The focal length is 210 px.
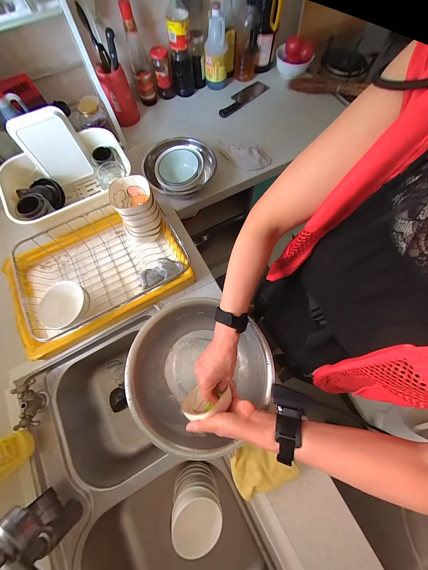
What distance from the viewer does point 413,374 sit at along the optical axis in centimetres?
22.4

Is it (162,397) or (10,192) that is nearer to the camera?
(162,397)

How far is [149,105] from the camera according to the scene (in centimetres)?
88.8

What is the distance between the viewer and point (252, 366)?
1.604 ft

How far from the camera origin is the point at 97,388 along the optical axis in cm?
64.0

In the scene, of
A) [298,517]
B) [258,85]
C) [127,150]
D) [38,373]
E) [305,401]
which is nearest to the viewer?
[305,401]

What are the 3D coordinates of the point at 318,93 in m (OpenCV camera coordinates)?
(0.439, -0.807, 0.888)

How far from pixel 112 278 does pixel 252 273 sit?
42.4 cm

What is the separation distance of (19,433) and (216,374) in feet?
1.489

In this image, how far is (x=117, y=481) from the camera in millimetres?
476

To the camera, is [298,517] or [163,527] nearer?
[298,517]

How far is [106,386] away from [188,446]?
0.376 m

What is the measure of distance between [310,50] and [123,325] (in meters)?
1.312

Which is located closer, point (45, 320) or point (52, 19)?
point (45, 320)

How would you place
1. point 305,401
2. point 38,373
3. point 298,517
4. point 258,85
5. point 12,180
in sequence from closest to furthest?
point 305,401 < point 298,517 < point 38,373 < point 12,180 < point 258,85

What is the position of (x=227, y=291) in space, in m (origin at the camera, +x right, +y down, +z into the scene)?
(0.023, 0.011, 0.365)

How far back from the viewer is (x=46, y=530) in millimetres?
375

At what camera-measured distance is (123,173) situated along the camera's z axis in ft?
1.989

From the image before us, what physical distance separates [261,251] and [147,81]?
0.910 metres

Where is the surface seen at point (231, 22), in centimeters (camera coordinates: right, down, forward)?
(6.2, -94.8, 76.0)

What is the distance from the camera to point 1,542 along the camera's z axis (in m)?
0.234

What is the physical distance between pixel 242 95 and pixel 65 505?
1.393m

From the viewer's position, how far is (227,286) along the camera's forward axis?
14.42 inches
